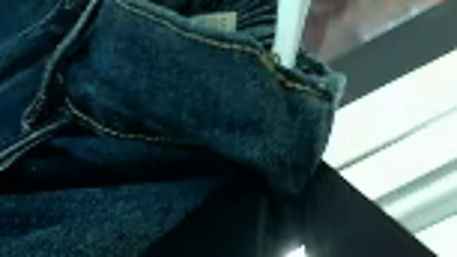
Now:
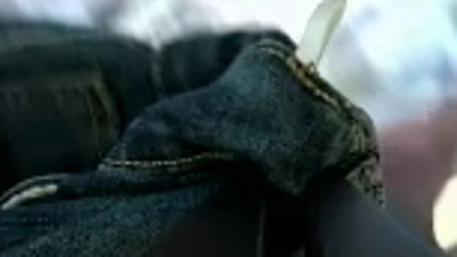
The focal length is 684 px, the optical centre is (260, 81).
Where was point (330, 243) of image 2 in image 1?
on the gripper
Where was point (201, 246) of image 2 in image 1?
on the gripper
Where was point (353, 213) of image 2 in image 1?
on the gripper
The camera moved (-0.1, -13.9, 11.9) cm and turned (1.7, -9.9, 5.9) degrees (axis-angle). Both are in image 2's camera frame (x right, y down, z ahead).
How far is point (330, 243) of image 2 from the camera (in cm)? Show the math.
In image 1: it moves with the camera, so can't triangulate
Depth by eye ~ 11.6 cm
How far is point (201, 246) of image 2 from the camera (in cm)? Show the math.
In image 1: it moves with the camera, so can't triangulate
Depth by eye ~ 11.3 cm
